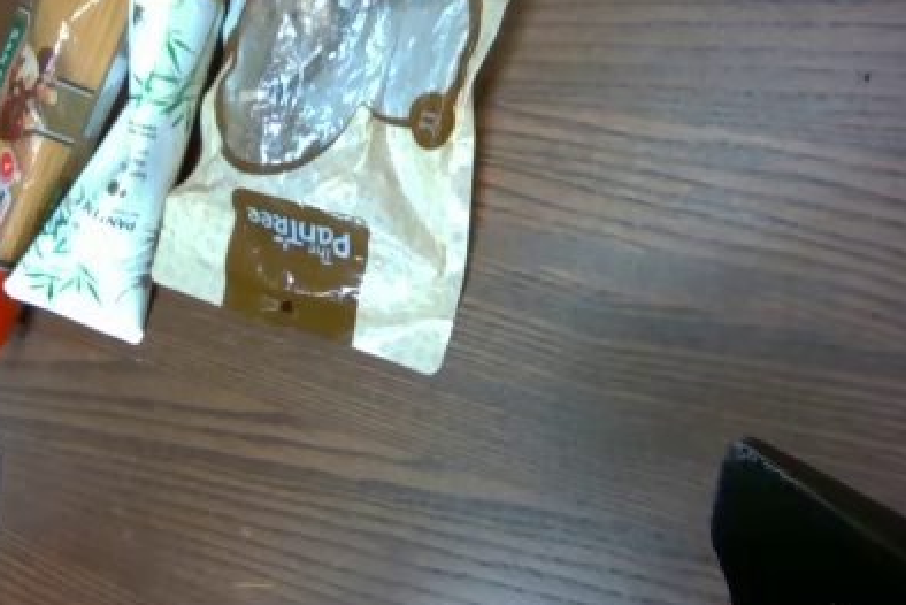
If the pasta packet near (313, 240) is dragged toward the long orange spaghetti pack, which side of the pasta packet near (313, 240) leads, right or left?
Left.
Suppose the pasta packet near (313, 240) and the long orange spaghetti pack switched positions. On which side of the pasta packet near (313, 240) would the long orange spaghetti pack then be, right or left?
Right.
